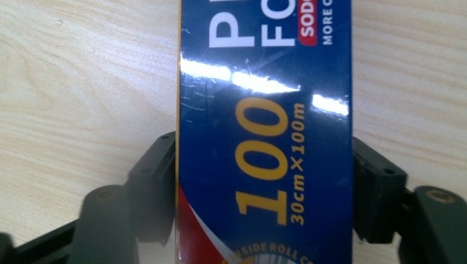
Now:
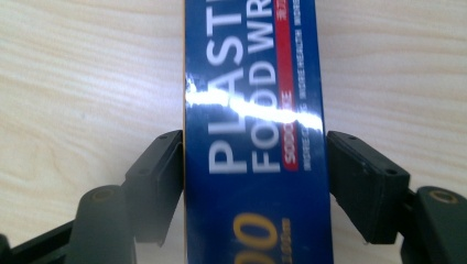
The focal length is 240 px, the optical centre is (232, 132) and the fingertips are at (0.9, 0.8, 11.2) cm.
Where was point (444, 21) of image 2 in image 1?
out of view
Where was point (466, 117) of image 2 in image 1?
out of view
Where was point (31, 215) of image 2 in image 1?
[2, 129]
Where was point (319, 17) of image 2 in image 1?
out of view
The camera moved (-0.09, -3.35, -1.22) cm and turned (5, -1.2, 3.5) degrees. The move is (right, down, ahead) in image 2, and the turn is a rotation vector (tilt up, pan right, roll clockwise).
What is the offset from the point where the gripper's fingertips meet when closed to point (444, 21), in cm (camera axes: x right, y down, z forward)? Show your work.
Same point in image 1: out of view, so can't triangulate
Depth ≈ 13.0 cm
Right of the camera = (x - centre x) * depth / focal length = (444 - 232) * 13.0 / 240 = 11.5 cm
Down from the camera = (y - centre y) * depth / focal length = (21 - 132) * 13.0 / 240 = -6.0 cm
Offset = (right, down, depth) - fingertips = (11.5, -6.0, 13.0) - (0.9, 0.8, 11.2) = (10.6, -6.8, 1.8) cm
Is that point where the fingertips would close? no
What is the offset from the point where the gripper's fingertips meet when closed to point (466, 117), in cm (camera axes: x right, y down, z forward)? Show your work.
Same point in image 1: out of view, so can't triangulate
Depth ≈ 12.5 cm
Right of the camera = (x - centre x) * depth / focal length = (466 - 232) * 12.5 / 240 = 12.2 cm
Down from the camera = (y - centre y) * depth / focal length = (117 - 132) * 12.5 / 240 = -0.8 cm
Offset = (right, down, depth) - fingertips = (12.2, -0.8, 12.5) - (0.9, 0.8, 11.2) = (11.3, -1.6, 1.3) cm
Is that point where the fingertips would close? no
